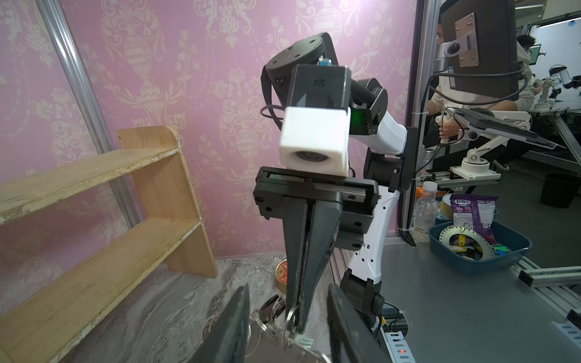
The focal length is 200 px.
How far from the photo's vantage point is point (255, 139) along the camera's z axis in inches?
26.85

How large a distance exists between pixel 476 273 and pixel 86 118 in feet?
4.09

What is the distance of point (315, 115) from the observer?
3.71 inches

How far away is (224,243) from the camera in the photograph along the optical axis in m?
0.83

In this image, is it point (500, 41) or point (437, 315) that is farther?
point (437, 315)

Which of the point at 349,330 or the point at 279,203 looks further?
the point at 279,203

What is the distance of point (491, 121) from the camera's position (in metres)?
0.52

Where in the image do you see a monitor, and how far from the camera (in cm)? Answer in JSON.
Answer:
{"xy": [481, 47], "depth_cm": 47.6}

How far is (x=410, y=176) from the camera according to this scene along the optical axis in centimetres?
42.8

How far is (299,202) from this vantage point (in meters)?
0.16

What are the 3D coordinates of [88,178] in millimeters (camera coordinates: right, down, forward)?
(-358, 0, 365)

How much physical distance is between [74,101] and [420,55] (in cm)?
101.1

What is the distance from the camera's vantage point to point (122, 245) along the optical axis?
0.54 meters

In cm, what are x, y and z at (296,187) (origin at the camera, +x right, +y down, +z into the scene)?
(0.7, 0.7, 16.3)

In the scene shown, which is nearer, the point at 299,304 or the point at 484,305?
the point at 299,304

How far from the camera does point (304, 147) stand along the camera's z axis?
0.09 m

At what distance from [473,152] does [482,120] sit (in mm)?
714

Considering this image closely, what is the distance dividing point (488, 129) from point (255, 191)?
0.65m
